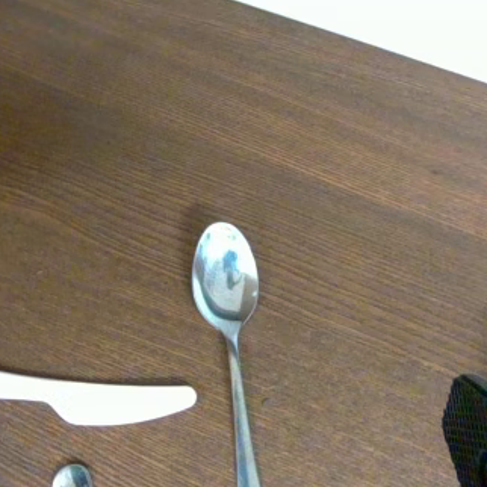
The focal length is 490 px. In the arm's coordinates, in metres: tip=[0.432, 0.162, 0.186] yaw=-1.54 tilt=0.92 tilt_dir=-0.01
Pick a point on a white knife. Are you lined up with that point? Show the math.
White knife: pixel (93, 404)
Going straight down, the gripper lands at: (195, 452)
Gap right in the image: about -0.059 m
Gap up in the image: about 0.024 m
Image right, in the arm's axes = (cos(yaw), sin(yaw)) = (cos(-1.54), sin(-1.54)) = (0.031, -1.000)
Image up, in the arm's axes = (-sin(yaw), cos(yaw)) = (1.000, 0.031)
Move = gap right * image right + gap up * image up = -0.059 * (0.031, -1.000) + 0.024 * (1.000, 0.031) = (0.022, 0.060) m
New position = tip + move = (0.432, 0.162) + (0.022, 0.060) = (0.454, 0.222) m
Distance to move = sqrt(0.022^2 + 0.060^2) = 0.064 m
Lined up (within 0.02 m)? 0.064 >= 0.02, so no
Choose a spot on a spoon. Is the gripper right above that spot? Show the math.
Spoon: pixel (224, 265)
Going straight down, the gripper lands at: (195, 452)
Gap right in the image: about 0.013 m
Gap up in the image: about 0.103 m
Image right, in the arm's axes = (cos(yaw), sin(yaw)) = (cos(-1.54), sin(-1.54)) = (0.031, -1.000)
Image up, in the arm's axes = (-sin(yaw), cos(yaw)) = (1.000, 0.031)
Move = gap right * image right + gap up * image up = 0.013 * (0.031, -1.000) + 0.103 * (1.000, 0.031) = (0.103, -0.010) m
New position = tip + move = (0.432, 0.162) + (0.103, -0.010) = (0.535, 0.152) m
Distance to move = sqrt(0.103^2 + (-0.010)^2) = 0.103 m
Lined up (within 0.02 m)? 0.103 >= 0.02, so no
